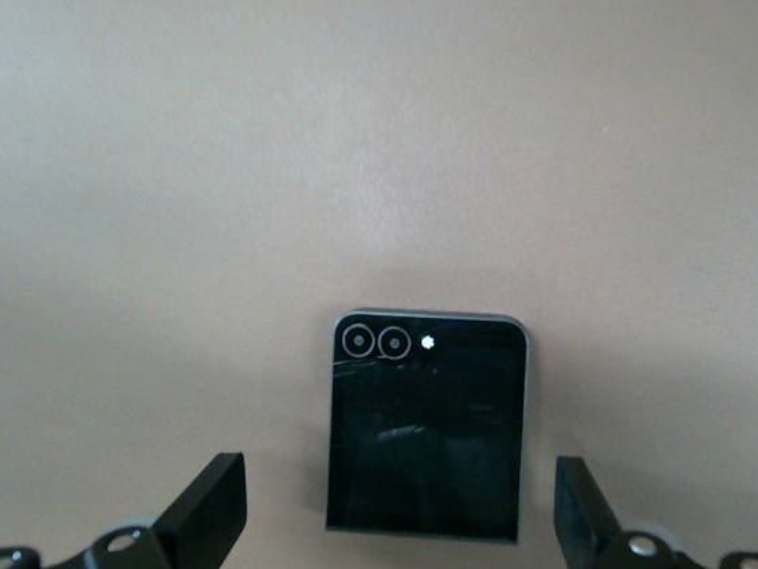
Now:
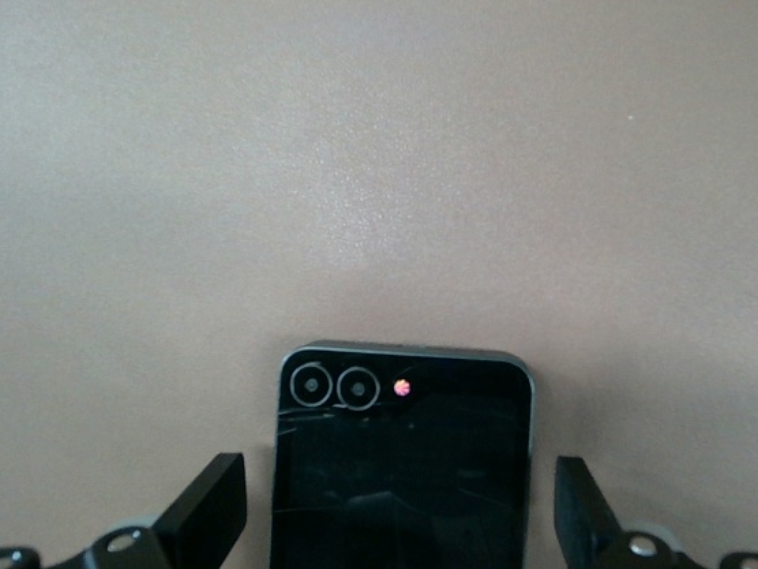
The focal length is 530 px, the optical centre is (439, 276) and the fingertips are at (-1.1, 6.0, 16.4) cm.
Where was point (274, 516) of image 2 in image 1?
[331, 444]
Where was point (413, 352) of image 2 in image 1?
[436, 315]
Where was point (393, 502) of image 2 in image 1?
[420, 432]
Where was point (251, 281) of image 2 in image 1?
[306, 262]
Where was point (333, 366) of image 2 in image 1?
[375, 326]
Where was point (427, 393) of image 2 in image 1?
[447, 346]
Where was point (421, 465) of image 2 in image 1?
[444, 403]
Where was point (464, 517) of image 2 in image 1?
[474, 439]
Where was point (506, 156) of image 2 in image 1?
[507, 161]
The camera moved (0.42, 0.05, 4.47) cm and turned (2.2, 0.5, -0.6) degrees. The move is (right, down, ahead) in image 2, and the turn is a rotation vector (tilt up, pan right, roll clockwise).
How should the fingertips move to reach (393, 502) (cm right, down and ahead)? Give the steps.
In image 1: (420, 432)
Lens distortion: small
Without the rotation = (420, 432) rotated by (-2.2, -0.5, 0.6) degrees = (413, 454)
Disparity in y = 454 - 502 = -48 px
Pixels from centre = 454 - 276 = 178 px
Depth = (focal length * move down - pixels from centre * move ahead) / disparity = (530 * 0.05 - 178 * 4.47) / (-48) = (26.5 - 795.66) / (-48) = -769.16 / (-48) = 16.0 cm
Right of the camera = (x - centre x) * depth / focal length = (393 - 439) * 16.0 / 530 = -1.4 cm
Down from the camera = (y - centre y) * depth / focal length = (502 - 276) * 16.0 / 530 = 6.8 cm
Offset = (right, down, depth) - fingertips = (-1.4, 6.8, 16.0) - (-1.1, 6.0, 16.4) = (-0.3, 0.8, -0.4) cm
Between the fingers? yes
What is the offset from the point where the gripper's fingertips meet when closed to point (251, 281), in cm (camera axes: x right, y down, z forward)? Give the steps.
In image 1: (306, 262)
Lens distortion: small
Without the rotation = (306, 262) rotated by (-2.2, -0.5, 0.6) degrees = (301, 281)
Disparity in x = 301 - 251 = 50 px
Pixels from centre = 301 - 439 = -138 px
Depth = (focal length * move right - pixels from centre * move ahead) / disparity = (530 * 0.42 - (-138) * 4.47) / 50 = (222.6 - (-616.86)) / 50 = 839.46 / 50 = 16.8 cm
Right of the camera = (x - centre x) * depth / focal length = (251 - 439) * 16.8 / 530 = -6.0 cm
Down from the camera = (y - centre y) * depth / focal length = (281 - 276) * 16.8 / 530 = 0.2 cm
Offset = (right, down, depth) - fingertips = (-6.0, 0.2, 16.8) - (-1.1, 6.0, 16.4) = (-4.9, -5.8, 0.4) cm
Between the fingers? no
